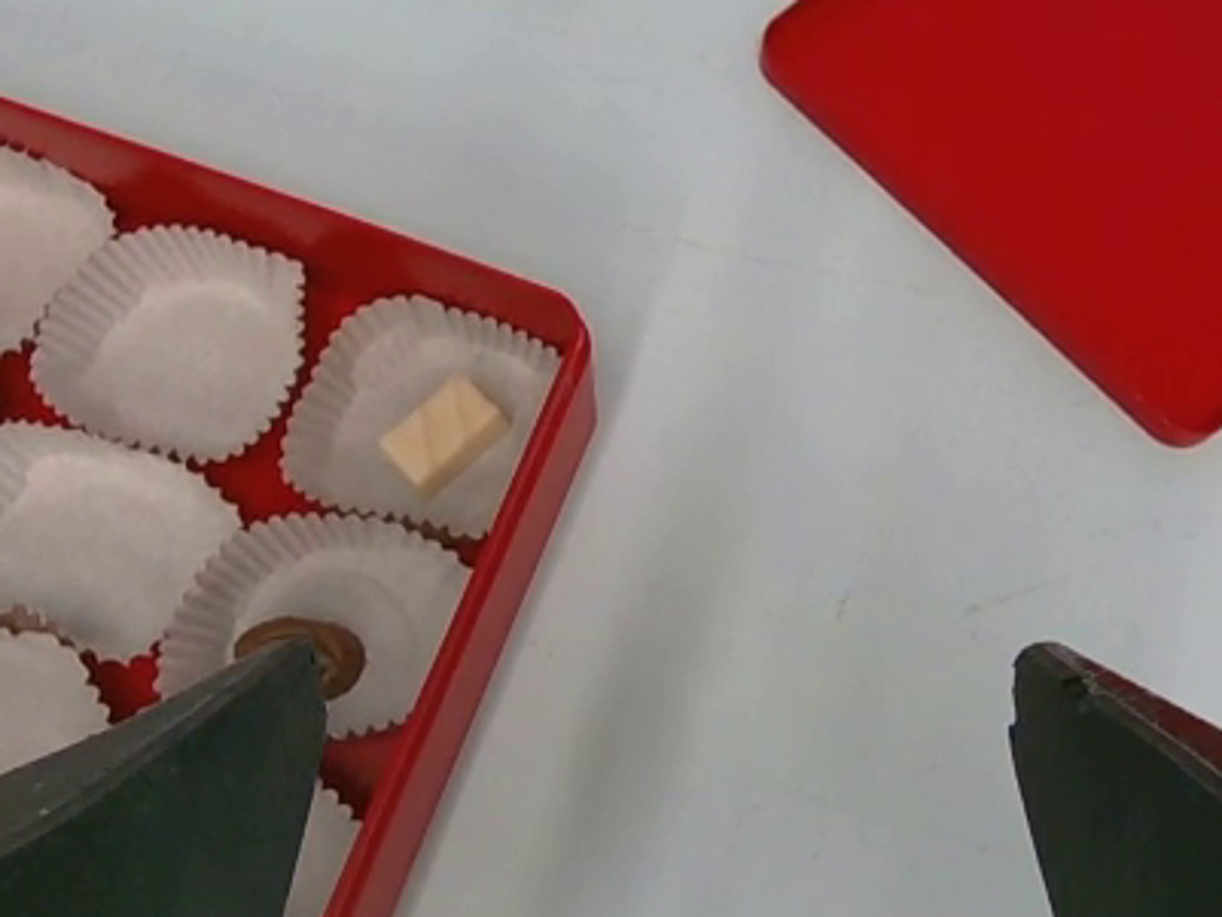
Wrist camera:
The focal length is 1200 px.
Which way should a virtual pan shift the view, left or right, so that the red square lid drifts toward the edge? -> Left
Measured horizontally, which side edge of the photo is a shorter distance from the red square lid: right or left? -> Right
